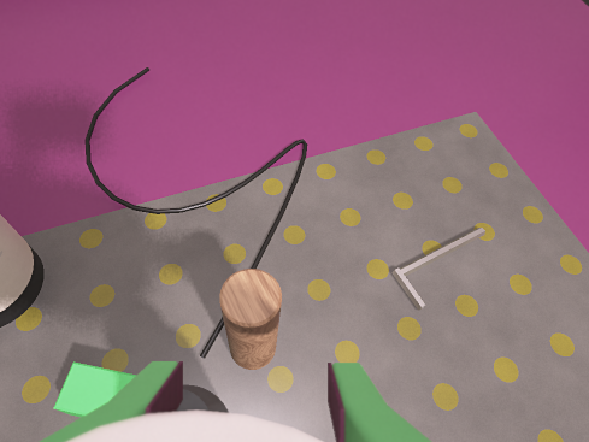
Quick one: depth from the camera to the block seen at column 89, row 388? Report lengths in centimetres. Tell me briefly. Looks like 21.8 cm.
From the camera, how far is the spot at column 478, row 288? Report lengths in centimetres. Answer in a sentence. It's about 28.4 cm away.
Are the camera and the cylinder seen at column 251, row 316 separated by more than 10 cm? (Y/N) Y
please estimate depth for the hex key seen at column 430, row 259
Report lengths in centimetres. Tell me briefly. Maybe 28.6 cm.
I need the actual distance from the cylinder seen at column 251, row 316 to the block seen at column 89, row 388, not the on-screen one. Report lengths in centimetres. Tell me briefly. ~9.8 cm
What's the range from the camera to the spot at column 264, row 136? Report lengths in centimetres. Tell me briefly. Somewhere near 33.8 cm.
